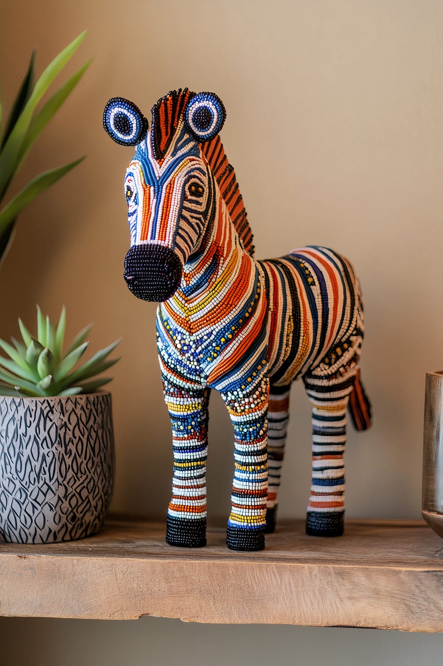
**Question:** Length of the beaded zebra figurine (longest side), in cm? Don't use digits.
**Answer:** thirty-seven centimetres

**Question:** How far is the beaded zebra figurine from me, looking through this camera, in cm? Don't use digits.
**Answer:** eighty-three centimetres

